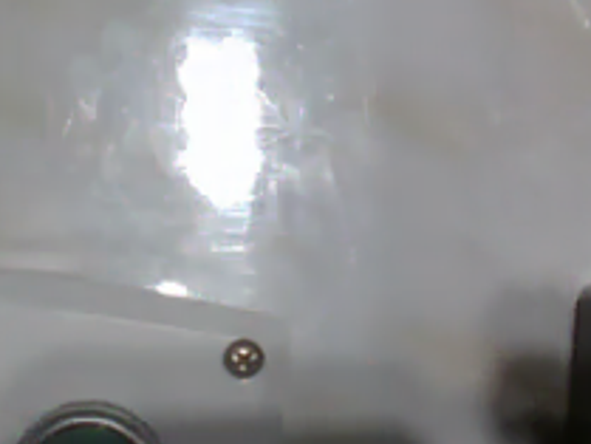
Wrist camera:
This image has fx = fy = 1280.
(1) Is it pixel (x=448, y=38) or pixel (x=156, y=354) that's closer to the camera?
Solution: The nearer one is pixel (x=156, y=354).
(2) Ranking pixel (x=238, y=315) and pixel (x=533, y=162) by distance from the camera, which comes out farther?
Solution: Looks like pixel (x=533, y=162).
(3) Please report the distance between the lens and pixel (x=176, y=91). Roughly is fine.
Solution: About 316 millimetres.
